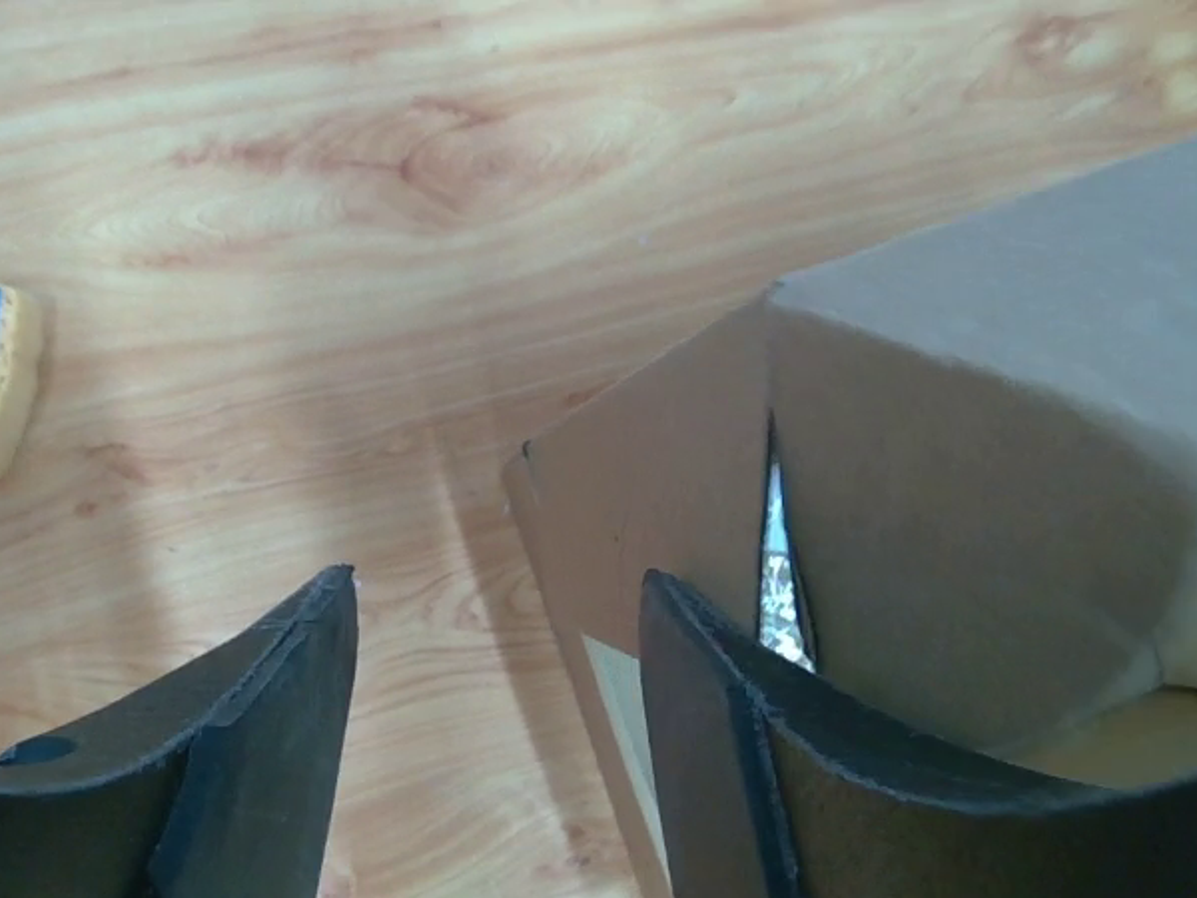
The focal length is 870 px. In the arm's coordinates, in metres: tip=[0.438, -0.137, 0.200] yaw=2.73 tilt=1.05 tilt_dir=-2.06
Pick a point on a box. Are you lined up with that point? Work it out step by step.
Box: at (1044, 380)
Where the gripper would land if it went straight down: (427, 606)
Gap right in the image: about 0.042 m
Gap up in the image: about 0.017 m
Image right, in the arm's axes = (cos(yaw), sin(yaw)) = (cos(2.73), sin(2.73)) = (-0.916, 0.400)
Image up, in the arm's axes = (-sin(yaw), cos(yaw)) = (-0.400, -0.916)
Move = gap right * image right + gap up * image up = 0.042 * (-0.916, 0.400) + 0.017 * (-0.400, -0.916) = (-0.045, 0.001) m
New position = tip + move = (0.438, -0.137) + (-0.045, 0.001) = (0.393, -0.136) m
Length of the move = sqrt((-0.045)^2 + 0.001^2) = 0.045 m
Lined up (within 0.02 m)? 0.045 >= 0.02, so no
